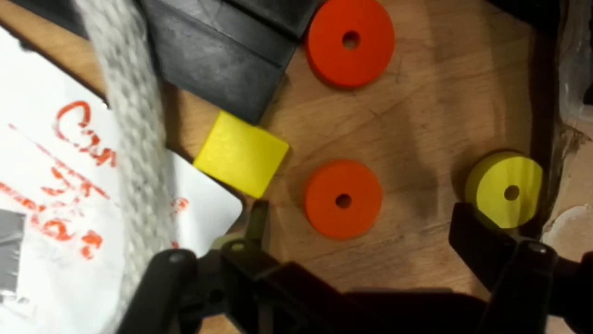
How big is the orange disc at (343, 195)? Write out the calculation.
Real size ≈ 3.6 cm
Edge pixels: (343, 160), (343, 238)
Size in pixels = 238 - 160 = 78 px
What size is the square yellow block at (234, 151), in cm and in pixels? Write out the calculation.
Real size ≈ 3.1 cm
Edge pixels: (208, 137), (274, 173)
Size in pixels = √((274 - 208)² + (173 - 137)²) = 75 px
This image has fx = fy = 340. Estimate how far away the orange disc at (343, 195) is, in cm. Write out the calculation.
Depth = focal length × real size / size in pixels = 340 × 3.6 / 78 = 15.7 cm
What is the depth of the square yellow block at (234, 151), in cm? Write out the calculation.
Depth = focal length × real size / size in pixels = 340 × 3.1 / 75 = 14.1 cm
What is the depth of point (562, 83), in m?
0.137
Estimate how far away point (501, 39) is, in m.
0.151
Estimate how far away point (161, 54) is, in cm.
12.8
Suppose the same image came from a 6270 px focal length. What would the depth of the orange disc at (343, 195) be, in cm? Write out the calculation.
Depth = focal length × real size / size in pixels = 6270 × 3.6 / 78 = 289.4 cm
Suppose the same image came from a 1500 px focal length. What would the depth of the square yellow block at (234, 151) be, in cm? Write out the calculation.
Depth = focal length × real size / size in pixels = 1500 × 3.1 / 75 = 62.0 cm
